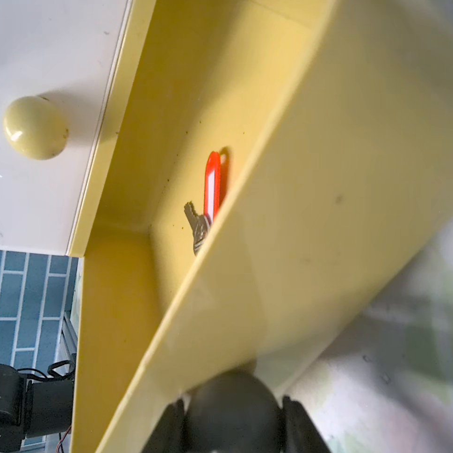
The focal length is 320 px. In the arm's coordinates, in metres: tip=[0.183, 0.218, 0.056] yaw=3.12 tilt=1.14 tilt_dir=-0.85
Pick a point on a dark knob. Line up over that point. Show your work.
Dark knob: pixel (232, 435)
Where the gripper would land: (330, 397)
Gap right in the image ≈ 0.015 m (measured parallel to the ground, though from here the point appears left of the landing spot)
Gap up in the image ≈ -0.001 m
Image right, in the arm's axes = (cos(yaw), sin(yaw)) = (cos(3.12), sin(3.12)) = (-1.000, 0.022)
Image up, in the arm's axes = (-sin(yaw), cos(yaw)) = (-0.022, -1.000)
Move = gap right × image right + gap up × image up = 0.015 × (-1.000, 0.022) + (-0.001) × (-0.022, -1.000) = (-0.015, 0.001) m
New position = tip + move = (0.183, 0.218) + (-0.015, 0.001) = (0.168, 0.219) m
Length of the move = √((-0.015)² + 0.001²) = 0.015 m
Lined up before moving (within 0.02 m)? 0.015 < 0.02, so yes
